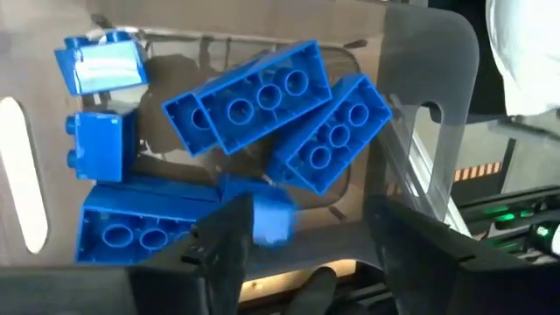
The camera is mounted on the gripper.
side shift to align with the small blue block at 271,216: left: 16mm
the small blue block at 271,216 forward separation from fingertips along the gripper's axis: 38mm
in-hand camera vertical offset from the gripper's centerline to the small blue block at 271,216: down: 26mm
